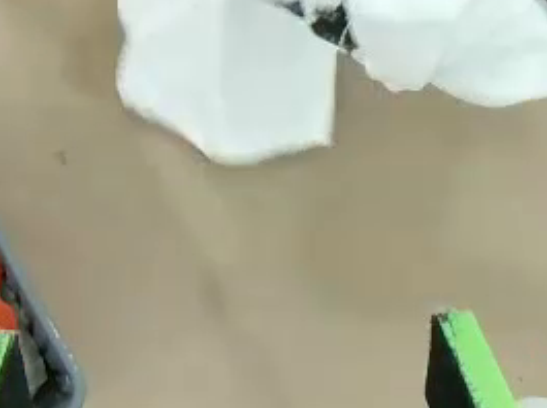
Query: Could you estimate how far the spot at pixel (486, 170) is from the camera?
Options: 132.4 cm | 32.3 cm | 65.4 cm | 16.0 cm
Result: 65.4 cm
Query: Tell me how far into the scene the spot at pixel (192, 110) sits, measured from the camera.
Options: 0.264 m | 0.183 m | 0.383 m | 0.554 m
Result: 0.554 m
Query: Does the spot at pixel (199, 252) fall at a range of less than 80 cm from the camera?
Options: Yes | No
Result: Yes
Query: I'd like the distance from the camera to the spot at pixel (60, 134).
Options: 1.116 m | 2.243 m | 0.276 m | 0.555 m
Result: 0.555 m
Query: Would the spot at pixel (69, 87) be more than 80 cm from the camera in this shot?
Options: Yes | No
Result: No
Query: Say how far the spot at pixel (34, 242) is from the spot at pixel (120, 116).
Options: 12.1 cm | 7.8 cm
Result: 12.1 cm
